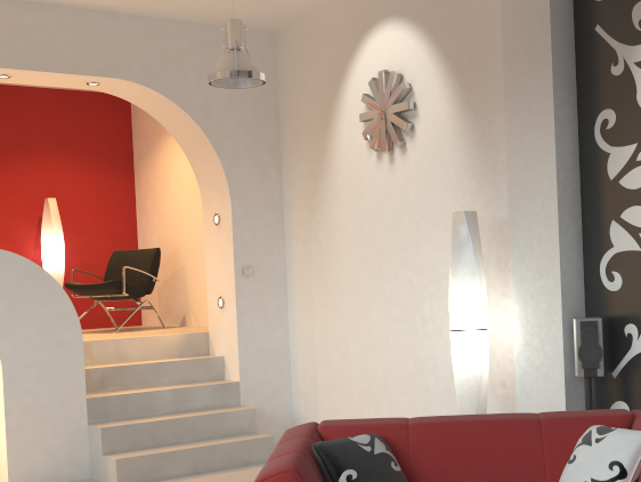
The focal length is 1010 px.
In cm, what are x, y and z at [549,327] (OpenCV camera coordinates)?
(134, 50, 585)

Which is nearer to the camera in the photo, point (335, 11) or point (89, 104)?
point (335, 11)

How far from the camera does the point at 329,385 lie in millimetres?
8127

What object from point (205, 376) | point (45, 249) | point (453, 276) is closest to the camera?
point (453, 276)

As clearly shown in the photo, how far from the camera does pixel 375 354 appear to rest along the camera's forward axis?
760 cm

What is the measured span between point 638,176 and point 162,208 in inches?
239

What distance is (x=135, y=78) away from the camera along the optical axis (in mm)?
7983

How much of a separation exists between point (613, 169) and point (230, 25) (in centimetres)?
264

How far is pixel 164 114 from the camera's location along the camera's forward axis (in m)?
8.44

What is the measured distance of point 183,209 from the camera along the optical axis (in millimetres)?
10217

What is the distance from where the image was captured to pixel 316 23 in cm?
820

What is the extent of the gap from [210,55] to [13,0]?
5.18 ft

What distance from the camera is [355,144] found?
778 centimetres

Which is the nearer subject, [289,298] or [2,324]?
[2,324]

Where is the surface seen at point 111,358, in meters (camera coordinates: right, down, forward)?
(-1.69, 0.95, 8.24)

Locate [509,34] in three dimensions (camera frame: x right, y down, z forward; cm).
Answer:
(114, -124, 612)

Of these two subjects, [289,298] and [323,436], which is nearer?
[323,436]

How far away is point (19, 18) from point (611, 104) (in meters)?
4.28

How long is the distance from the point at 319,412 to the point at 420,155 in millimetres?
2394

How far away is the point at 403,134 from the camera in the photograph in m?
7.30

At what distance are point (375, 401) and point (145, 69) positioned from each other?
10.2 feet

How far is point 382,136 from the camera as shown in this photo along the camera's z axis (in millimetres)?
7382

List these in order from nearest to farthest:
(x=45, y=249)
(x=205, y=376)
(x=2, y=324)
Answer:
(x=2, y=324) < (x=205, y=376) < (x=45, y=249)
